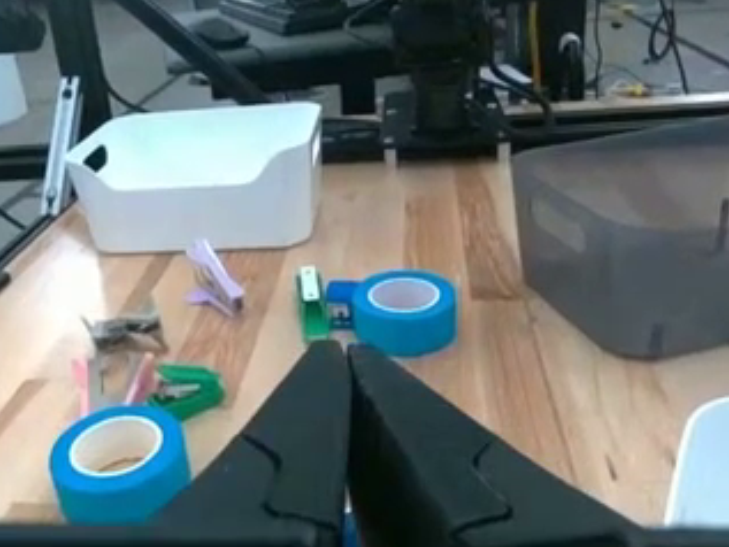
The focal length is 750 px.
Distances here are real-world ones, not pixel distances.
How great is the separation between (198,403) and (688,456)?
0.794 ft

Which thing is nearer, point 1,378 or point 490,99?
point 1,378

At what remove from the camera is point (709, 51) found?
13.035 ft

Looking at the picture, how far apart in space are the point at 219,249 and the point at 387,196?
165mm

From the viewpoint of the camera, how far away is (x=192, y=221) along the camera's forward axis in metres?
0.574

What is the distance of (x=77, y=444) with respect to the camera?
0.335m

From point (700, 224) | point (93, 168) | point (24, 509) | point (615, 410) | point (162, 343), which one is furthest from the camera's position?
point (93, 168)

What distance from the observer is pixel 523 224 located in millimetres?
481

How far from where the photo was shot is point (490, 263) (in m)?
0.537

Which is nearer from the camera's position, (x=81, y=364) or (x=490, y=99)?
(x=81, y=364)

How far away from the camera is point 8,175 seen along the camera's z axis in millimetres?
788

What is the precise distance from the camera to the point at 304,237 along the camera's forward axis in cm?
58.8

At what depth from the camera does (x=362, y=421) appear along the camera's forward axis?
8.6cm

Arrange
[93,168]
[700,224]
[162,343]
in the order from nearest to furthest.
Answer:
[162,343] < [700,224] < [93,168]

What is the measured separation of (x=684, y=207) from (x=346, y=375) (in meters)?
0.512

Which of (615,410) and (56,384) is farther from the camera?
(56,384)

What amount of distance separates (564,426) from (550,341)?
3.11 inches

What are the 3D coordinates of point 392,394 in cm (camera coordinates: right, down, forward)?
(0.3, 1.4, 8.6)

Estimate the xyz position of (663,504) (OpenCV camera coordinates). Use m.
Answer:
(0.122, 0.095, 0.329)

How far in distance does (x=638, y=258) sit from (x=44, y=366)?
0.341m

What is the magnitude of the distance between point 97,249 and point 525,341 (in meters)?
0.350

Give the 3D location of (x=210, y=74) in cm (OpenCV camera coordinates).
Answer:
(-15.5, -19.8, 72.7)

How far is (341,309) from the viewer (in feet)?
1.528
